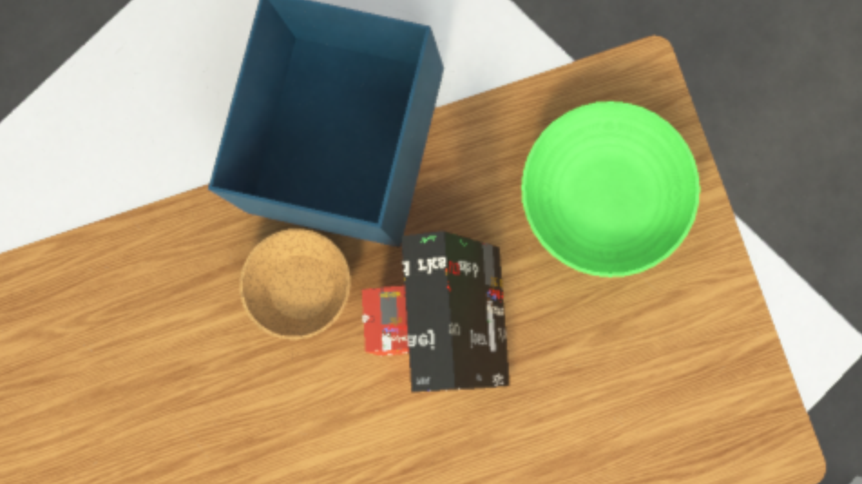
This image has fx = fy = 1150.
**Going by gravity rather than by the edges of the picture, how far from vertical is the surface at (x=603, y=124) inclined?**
Around 42 deg.

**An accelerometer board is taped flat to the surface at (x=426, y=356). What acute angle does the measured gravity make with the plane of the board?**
Around 73 deg.

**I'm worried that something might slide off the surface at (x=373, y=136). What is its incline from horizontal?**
Around 0 deg.

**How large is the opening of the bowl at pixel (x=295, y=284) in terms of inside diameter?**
Around 87 mm.

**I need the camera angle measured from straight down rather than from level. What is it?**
Around 10 deg.

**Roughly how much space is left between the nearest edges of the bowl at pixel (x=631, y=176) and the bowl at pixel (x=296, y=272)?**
Around 155 mm.

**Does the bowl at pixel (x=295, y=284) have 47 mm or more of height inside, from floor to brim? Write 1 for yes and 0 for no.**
0

